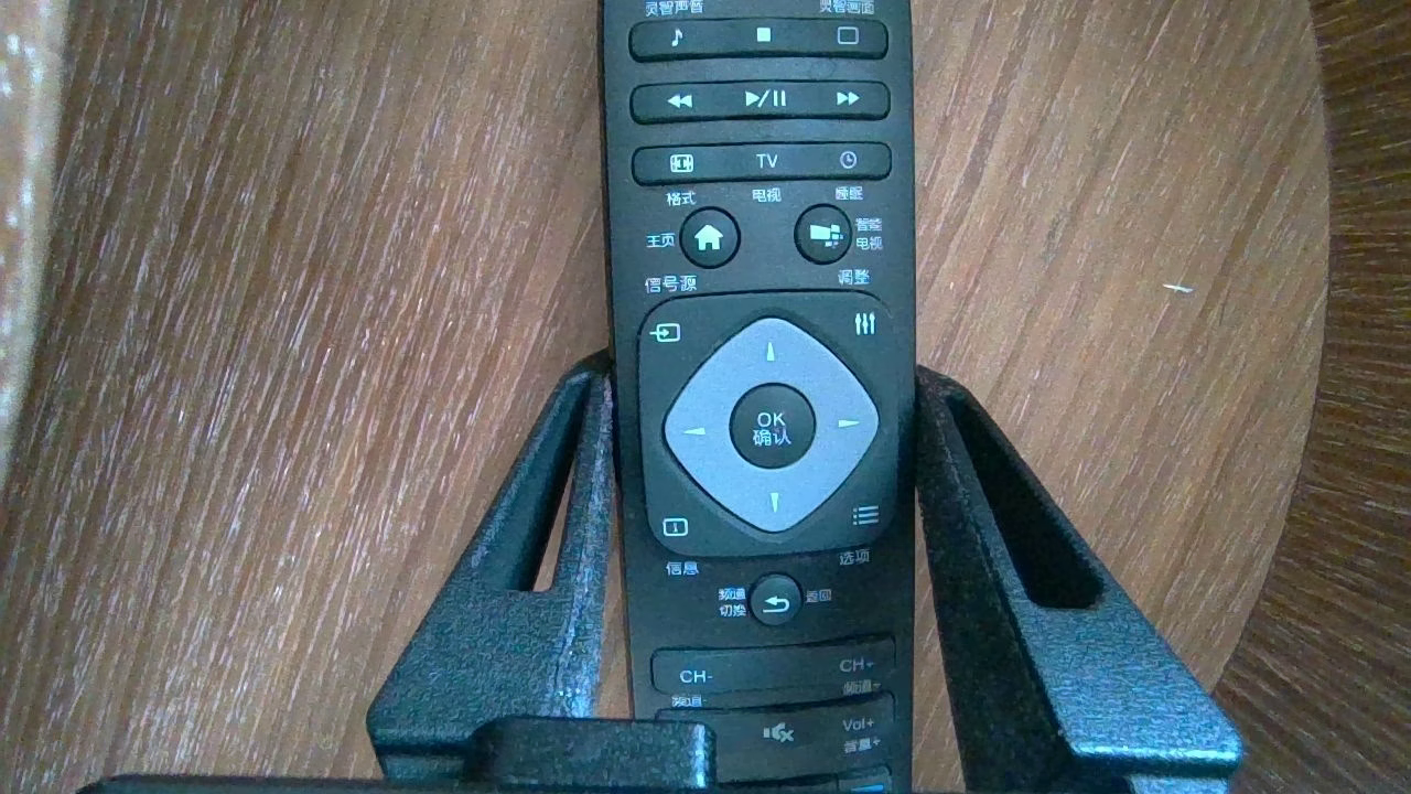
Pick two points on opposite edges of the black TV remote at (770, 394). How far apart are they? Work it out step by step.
True size ≈ 4.2 cm
Edge pixels: (617, 397), (911, 393)
Apparent size = √((911 − 617)² + (397 − 393)²) = 294 px
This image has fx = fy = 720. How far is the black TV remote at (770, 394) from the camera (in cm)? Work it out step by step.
Distance = focal length × true size / apparent size = 720 × 4.2 / 294 = 10.3 cm
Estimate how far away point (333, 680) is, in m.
0.14
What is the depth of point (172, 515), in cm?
13.4
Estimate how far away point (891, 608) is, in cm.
10.5
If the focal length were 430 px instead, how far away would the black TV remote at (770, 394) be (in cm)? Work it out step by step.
Distance = focal length × true size / apparent size = 430 × 4.2 / 294 = 6.1 cm
